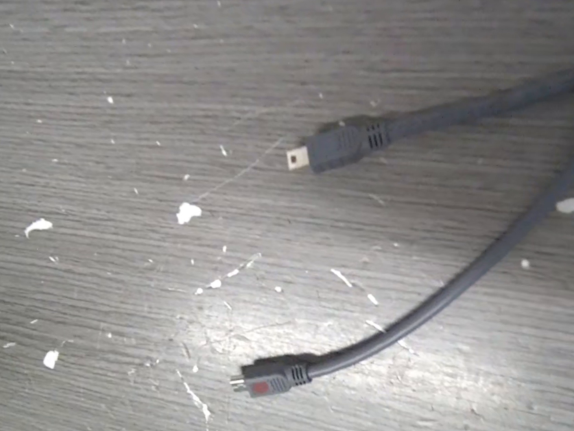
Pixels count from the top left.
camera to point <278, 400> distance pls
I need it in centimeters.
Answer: Maybe 18.2 centimeters.
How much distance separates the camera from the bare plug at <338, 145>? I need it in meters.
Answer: It's about 0.156 meters away.
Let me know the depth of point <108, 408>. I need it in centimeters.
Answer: Close to 21.2 centimeters.
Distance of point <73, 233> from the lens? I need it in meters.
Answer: About 0.202 meters.
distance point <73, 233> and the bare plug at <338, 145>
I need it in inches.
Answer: roughly 4.7 inches
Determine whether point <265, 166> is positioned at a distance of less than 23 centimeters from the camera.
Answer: Yep
